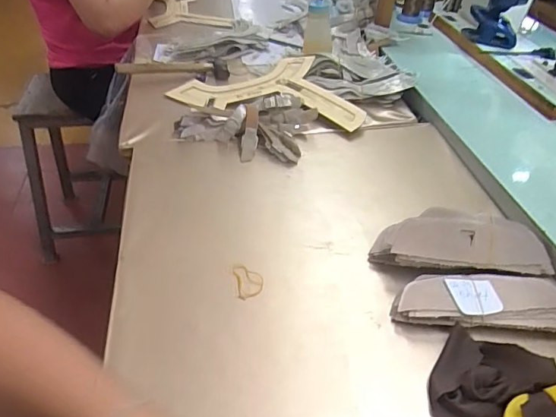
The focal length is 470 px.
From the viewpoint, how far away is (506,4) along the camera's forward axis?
3.205 ft

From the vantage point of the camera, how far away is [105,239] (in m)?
1.500

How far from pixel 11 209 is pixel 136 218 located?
1.453 m

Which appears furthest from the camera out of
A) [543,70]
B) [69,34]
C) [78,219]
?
[78,219]

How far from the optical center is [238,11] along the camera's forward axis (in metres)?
1.345

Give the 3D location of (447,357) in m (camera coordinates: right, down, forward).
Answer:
(0.174, 0.153, 0.476)

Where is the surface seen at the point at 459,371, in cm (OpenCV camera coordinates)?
(17.9, 16.0, 45.6)

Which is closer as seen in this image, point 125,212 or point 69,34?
point 125,212

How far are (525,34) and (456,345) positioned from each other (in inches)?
42.90

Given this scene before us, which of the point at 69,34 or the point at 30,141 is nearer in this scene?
the point at 69,34

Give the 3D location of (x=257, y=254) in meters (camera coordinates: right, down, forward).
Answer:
(-0.025, 0.058, 0.597)

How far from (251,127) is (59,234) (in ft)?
3.231

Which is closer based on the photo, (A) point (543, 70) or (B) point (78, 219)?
(A) point (543, 70)

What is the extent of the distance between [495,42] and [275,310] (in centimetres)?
84.0

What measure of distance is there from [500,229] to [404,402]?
23.9 centimetres

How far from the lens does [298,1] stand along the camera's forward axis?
1.360m

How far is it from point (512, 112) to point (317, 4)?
49.0cm

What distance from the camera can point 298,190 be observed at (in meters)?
0.696

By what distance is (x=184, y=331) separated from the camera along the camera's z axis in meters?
0.510

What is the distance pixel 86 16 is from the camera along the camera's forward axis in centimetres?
103.9

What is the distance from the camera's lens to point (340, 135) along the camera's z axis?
0.801 meters

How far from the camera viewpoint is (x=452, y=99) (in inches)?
39.41

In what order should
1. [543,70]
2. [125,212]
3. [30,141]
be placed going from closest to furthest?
[125,212], [543,70], [30,141]
